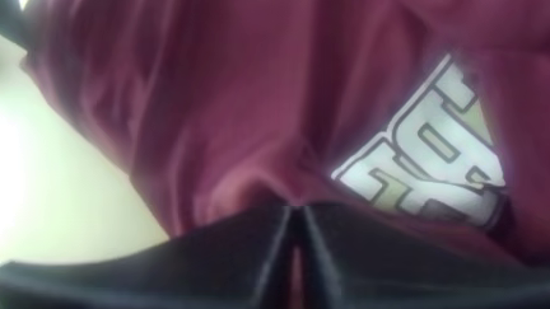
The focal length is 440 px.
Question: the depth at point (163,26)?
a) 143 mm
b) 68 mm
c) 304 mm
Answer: c

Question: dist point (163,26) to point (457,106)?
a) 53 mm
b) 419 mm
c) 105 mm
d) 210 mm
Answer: d

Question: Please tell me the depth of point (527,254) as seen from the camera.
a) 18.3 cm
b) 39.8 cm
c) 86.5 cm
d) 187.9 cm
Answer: a

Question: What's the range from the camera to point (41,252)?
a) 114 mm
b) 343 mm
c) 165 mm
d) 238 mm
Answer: b

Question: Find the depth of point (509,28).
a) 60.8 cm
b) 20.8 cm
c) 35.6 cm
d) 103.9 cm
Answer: b

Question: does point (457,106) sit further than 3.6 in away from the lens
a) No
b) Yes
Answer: b

